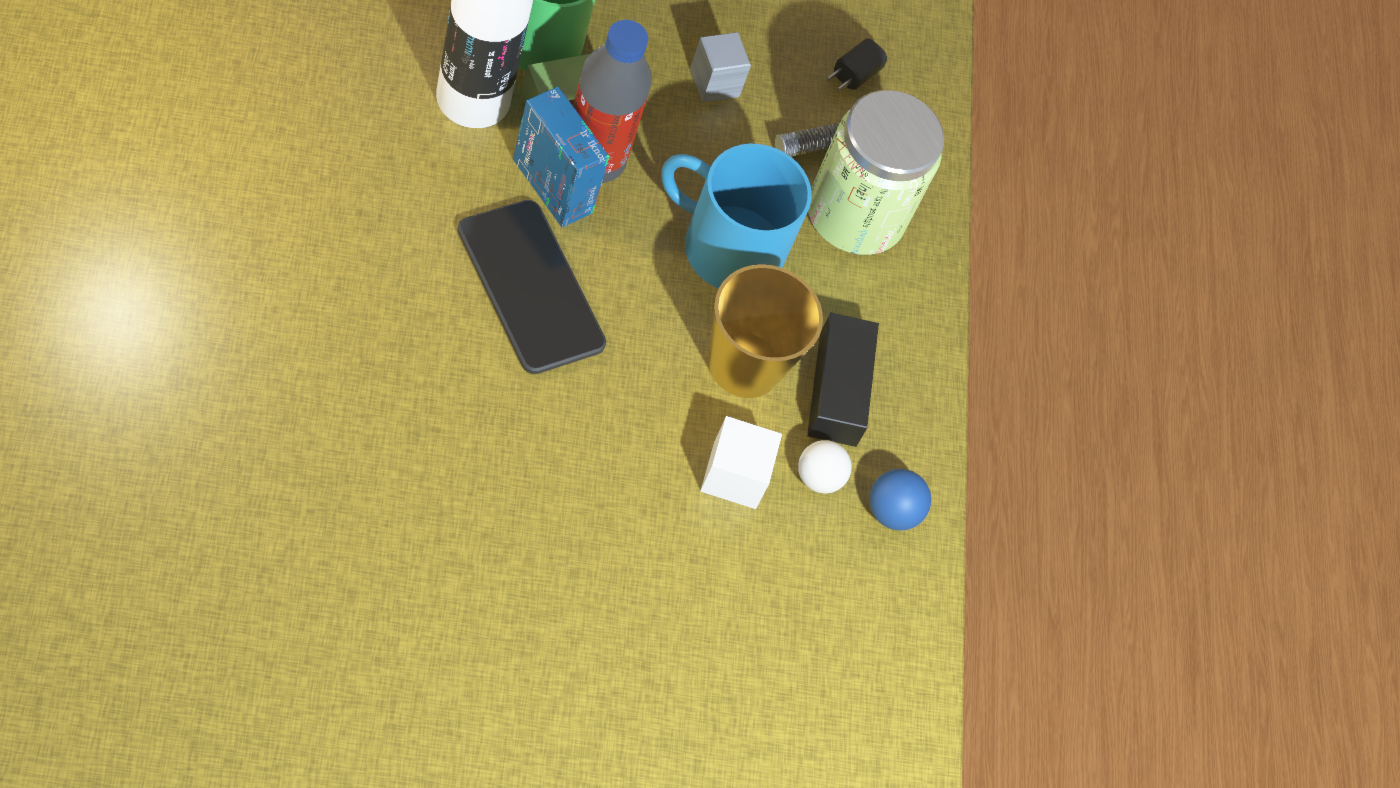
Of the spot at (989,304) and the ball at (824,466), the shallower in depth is the ball at (824,466).
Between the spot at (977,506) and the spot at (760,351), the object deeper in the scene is the spot at (977,506).
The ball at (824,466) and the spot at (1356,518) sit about 1.2 m from each other.
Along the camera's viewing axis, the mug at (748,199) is 1.8 m out.
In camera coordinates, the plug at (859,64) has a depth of 1.9 m.
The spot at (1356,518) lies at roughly 2.7 m from the camera.
